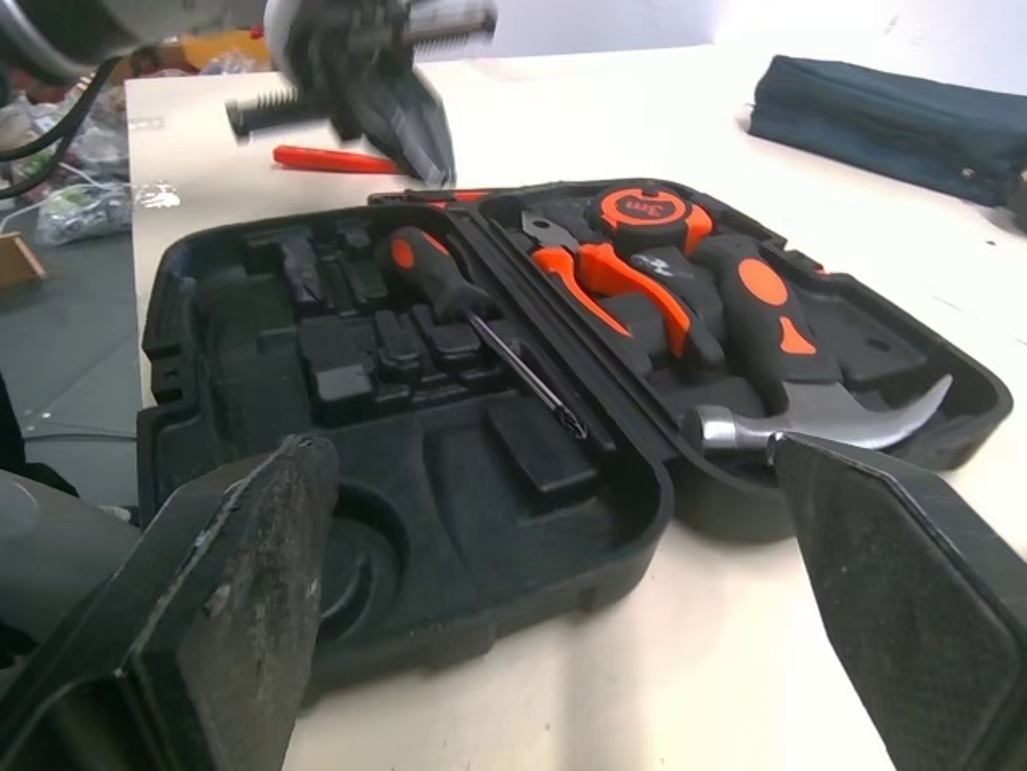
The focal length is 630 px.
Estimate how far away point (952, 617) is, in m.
0.061
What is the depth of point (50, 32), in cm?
31.2
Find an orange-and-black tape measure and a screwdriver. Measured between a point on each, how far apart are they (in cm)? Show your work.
Orange-and-black tape measure: pixel (639, 217), depth ≈ 33.1 cm
Screwdriver: pixel (422, 261), depth ≈ 29.2 cm
Offset in the image plane ≈ 11.3 cm
Depth offset = 33.1 - 29.2 = 3.9 cm
Distance = √(offset in the image plane² + depth offset²) = √(11.3² + 3.9²) = 12.0 cm
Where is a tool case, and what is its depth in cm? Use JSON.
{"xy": [478, 526], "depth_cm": 19.4}
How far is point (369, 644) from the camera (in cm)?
14.3
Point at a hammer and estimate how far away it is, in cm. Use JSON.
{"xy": [796, 376], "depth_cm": 22.8}
